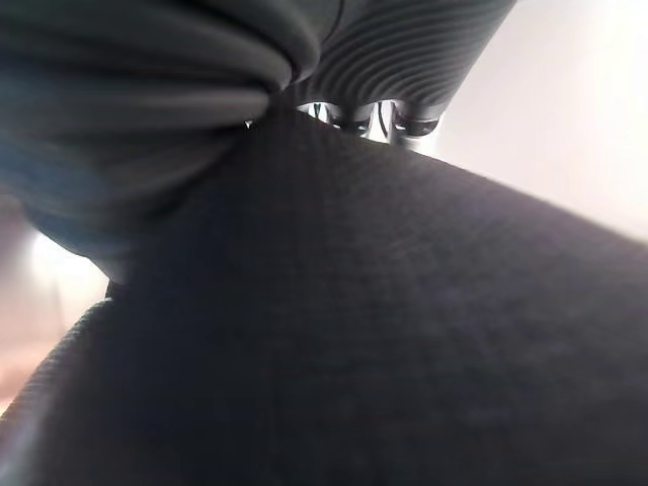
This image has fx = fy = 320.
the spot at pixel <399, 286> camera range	0.050 meters
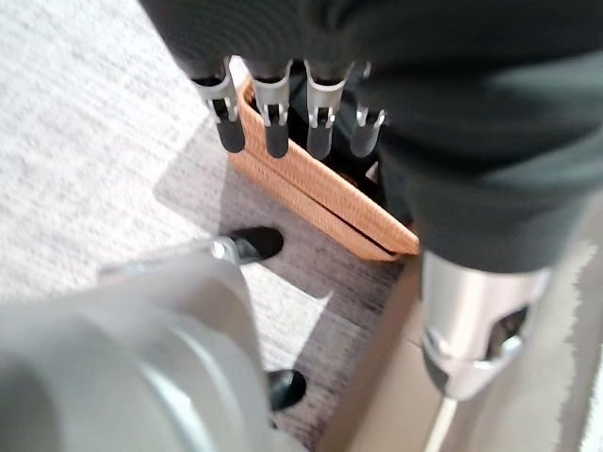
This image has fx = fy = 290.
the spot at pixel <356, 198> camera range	0.425 meters
